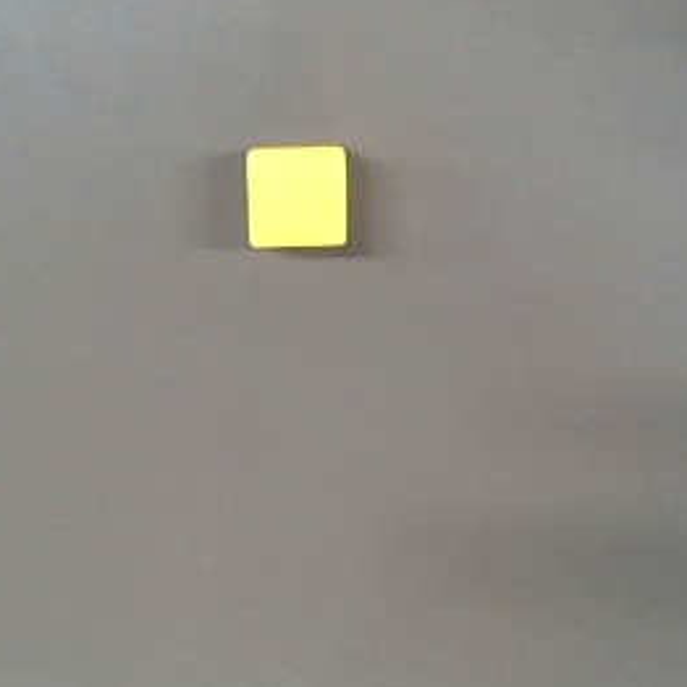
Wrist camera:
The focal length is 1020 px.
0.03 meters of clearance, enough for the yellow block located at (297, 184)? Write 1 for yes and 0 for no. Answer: 0
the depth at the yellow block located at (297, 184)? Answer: I'd estimate 51.4 centimeters.
